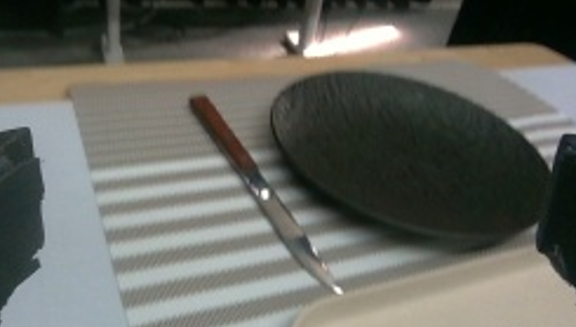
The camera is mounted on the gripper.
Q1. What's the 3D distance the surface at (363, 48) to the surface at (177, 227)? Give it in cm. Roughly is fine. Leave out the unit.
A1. 200

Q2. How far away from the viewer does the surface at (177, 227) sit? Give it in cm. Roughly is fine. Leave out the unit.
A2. 30

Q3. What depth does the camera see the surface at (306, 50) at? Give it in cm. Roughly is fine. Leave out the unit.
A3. 201

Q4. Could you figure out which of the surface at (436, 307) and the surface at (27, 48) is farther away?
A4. surface at (27, 48)

